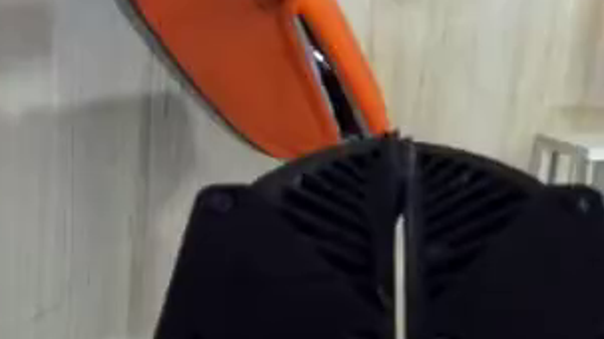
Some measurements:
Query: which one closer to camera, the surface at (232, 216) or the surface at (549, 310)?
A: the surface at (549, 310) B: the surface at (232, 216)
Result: A
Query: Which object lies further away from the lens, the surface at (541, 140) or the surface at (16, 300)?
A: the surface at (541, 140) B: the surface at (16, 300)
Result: A
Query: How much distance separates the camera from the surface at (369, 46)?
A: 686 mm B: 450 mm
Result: B
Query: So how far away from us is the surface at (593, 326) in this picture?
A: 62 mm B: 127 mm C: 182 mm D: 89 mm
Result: B
